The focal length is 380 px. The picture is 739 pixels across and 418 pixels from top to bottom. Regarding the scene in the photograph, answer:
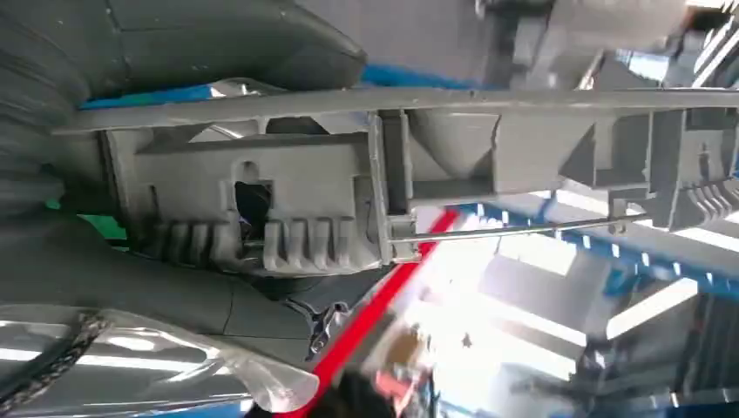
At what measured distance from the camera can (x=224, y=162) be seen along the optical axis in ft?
0.27

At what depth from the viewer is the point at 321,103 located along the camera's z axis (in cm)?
7.5
